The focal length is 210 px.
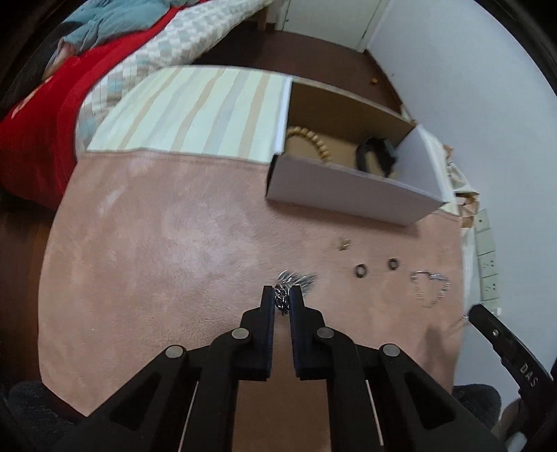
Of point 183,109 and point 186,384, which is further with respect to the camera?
point 183,109

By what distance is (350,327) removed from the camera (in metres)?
0.186

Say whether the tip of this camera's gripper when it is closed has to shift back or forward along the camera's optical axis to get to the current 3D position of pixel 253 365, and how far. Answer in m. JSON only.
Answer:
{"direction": "back", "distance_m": 0.064}

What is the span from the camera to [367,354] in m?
0.068

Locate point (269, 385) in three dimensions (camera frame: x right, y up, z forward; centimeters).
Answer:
(-1.0, -13.2, 15.6)

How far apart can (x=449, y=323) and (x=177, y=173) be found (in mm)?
395

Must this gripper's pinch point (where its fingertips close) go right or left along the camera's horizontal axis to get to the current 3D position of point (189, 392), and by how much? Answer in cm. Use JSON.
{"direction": "left", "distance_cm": 3.3}

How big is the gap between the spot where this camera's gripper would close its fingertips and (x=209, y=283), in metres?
0.078

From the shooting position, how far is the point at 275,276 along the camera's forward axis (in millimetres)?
190

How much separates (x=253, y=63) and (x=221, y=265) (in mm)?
1435

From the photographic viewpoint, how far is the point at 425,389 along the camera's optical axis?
0.043m

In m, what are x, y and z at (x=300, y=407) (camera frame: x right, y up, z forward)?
(0.019, -0.160, 0.151)

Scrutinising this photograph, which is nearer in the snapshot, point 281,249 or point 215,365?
point 215,365

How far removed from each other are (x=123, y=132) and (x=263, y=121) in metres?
0.197

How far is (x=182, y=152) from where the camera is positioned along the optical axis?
21.4cm

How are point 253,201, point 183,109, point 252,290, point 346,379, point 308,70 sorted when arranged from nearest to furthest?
point 346,379, point 252,290, point 253,201, point 183,109, point 308,70

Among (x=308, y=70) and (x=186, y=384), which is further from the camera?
(x=308, y=70)

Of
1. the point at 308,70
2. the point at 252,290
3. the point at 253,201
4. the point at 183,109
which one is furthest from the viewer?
the point at 308,70

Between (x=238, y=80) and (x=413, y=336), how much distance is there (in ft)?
1.454

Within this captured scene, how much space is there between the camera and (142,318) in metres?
0.153

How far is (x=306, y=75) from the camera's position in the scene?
107.7cm

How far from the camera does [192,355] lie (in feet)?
0.224

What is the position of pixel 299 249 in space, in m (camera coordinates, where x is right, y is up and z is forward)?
(0.019, -0.013, 0.203)

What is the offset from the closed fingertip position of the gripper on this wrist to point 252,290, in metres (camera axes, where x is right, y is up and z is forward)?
(-0.024, -0.013, 0.052)

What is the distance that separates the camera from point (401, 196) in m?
0.188

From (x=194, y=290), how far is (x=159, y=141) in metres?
0.184

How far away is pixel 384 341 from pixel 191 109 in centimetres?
37.4
